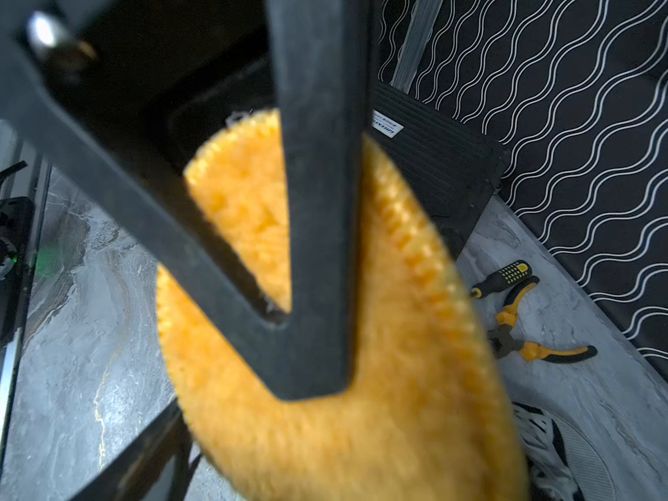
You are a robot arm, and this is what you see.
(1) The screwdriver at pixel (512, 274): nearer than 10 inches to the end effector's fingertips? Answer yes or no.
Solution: no
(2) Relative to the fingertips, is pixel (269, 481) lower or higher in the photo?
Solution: In the photo, pixel (269, 481) appears lower than the fingertips.
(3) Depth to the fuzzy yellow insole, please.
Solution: It's roughly 1.9 inches from the lens.
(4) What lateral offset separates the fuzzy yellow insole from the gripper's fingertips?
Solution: Approximately 0.7 inches to the right.
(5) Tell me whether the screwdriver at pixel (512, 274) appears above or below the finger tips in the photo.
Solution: The screwdriver at pixel (512, 274) appears above the finger tips in the photo.
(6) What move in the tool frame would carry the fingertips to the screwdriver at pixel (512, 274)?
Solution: You'd move 11.0 inches to the right, 4.8 inches down and 10.8 inches forward.
